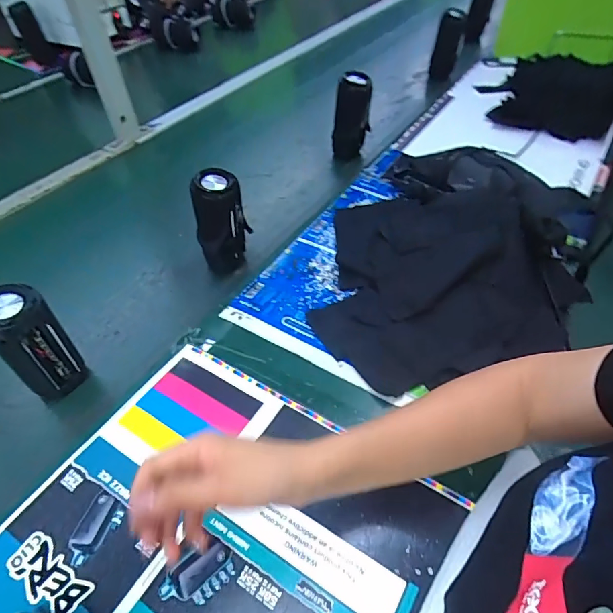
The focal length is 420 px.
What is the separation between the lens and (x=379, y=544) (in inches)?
14.83

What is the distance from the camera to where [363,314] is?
55.6 cm

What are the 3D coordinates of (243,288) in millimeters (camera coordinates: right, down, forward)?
(-94, -27, 624)

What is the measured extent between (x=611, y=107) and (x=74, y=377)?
1202 mm

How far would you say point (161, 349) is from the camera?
0.545m

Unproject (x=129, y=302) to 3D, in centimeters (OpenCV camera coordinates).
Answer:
(-25.2, -0.6, 59.8)

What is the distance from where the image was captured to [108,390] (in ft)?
1.682

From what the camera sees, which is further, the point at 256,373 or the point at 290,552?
the point at 256,373

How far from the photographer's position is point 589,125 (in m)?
0.988

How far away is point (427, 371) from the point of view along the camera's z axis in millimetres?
490

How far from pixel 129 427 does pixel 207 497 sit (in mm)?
203

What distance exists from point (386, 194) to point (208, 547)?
601 mm

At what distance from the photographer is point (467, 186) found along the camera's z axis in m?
0.708

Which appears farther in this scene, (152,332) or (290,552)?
(152,332)

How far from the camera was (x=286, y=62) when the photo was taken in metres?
1.117

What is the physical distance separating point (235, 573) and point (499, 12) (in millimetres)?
1421

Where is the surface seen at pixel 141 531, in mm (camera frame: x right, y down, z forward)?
(-117, 161, 294)

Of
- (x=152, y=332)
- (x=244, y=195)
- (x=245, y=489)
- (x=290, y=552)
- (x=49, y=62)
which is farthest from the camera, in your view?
(x=49, y=62)

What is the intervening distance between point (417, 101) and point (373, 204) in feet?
1.424

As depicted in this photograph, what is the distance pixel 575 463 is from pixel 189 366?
40.1cm

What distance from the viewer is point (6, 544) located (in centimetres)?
38.2

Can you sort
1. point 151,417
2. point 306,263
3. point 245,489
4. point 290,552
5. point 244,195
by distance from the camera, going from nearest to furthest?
point 245,489, point 290,552, point 151,417, point 306,263, point 244,195
